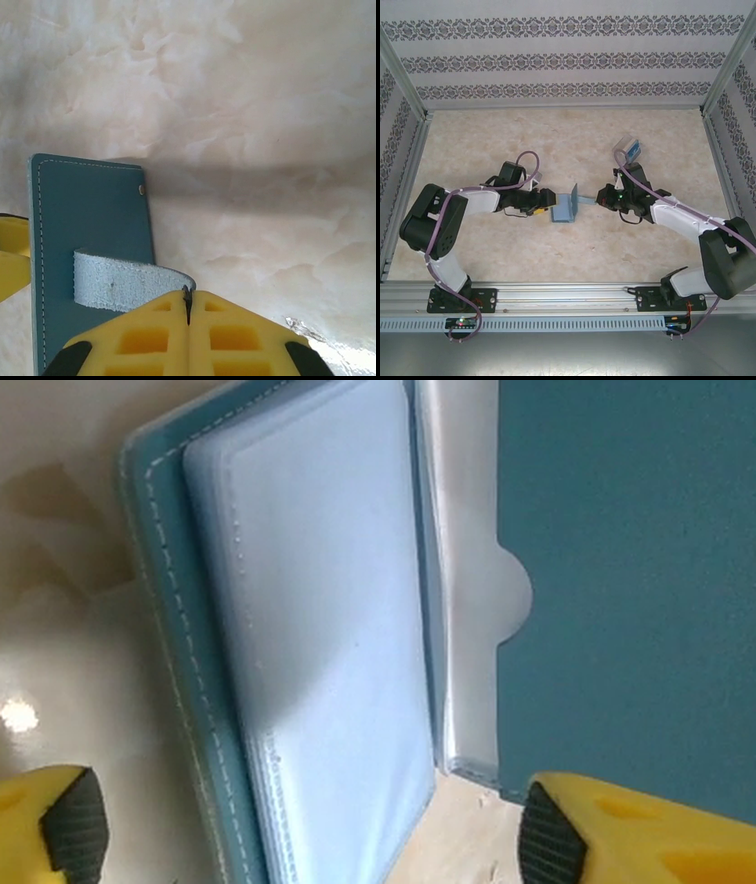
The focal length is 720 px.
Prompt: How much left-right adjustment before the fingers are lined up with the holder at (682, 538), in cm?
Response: right 6.1cm

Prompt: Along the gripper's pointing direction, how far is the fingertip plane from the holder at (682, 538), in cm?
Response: roughly 3.7cm

